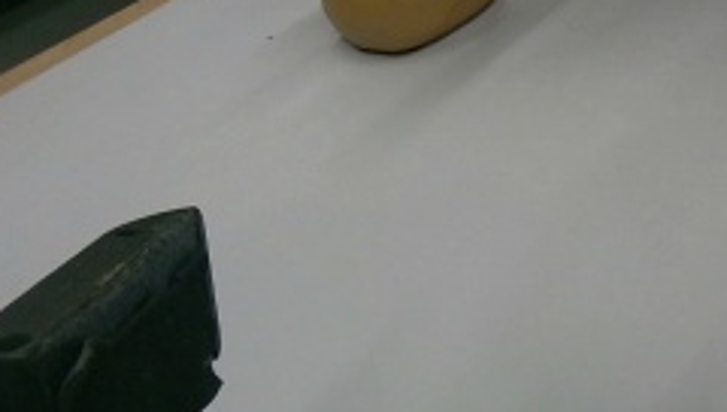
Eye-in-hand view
(1) Range to pixel column 68, row 4?
A. 311.4 cm
B. 89.4 cm
C. 166.9 cm
D. 47.9 cm
Solution: C
(2) How far from the camera would you say pixel column 340, row 56 is?
A. 32.4 cm
B. 65.1 cm
Solution: A
(3) Is pixel column 713, row 92 more than 30 cm from where the picture was taken?
A. No
B. Yes
Solution: A
(4) How far is pixel column 280, row 274 located from pixel column 422, row 240?
A. 4.6 cm
B. 9.6 cm
C. 19.7 cm
Solution: A
(5) Estimate depth: pixel column 386, row 307.
A. 18.7 cm
B. 62.4 cm
C. 10.2 cm
D. 34.2 cm
Solution: A
(6) Guess how far pixel column 422, row 240 is from the lens.
A. 46.9 cm
B. 20.5 cm
C. 13.5 cm
D. 31.0 cm
Solution: B
(7) How far is pixel column 280, row 274 from me, looking through this camera?
A. 21.3 cm
B. 10.9 cm
Solution: A
